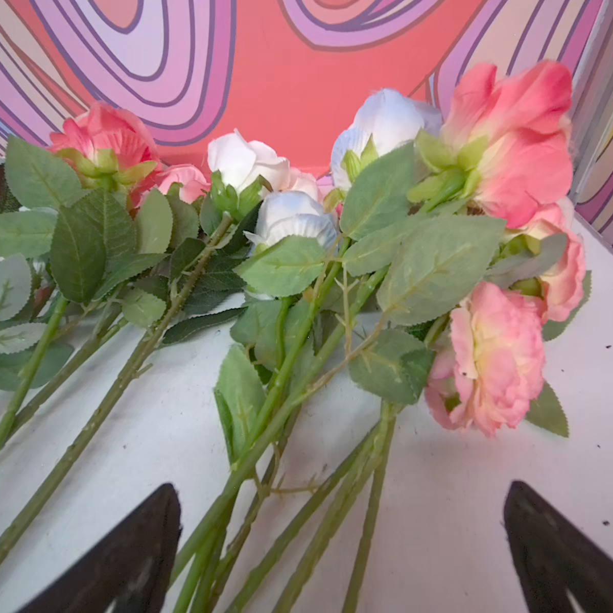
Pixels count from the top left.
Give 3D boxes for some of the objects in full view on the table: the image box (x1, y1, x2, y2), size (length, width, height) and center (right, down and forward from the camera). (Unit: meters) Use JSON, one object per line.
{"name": "pink artificial flower", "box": [425, 282, 545, 437], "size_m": [0.046, 0.043, 0.067], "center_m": [0.084, 0.033, 0.160]}

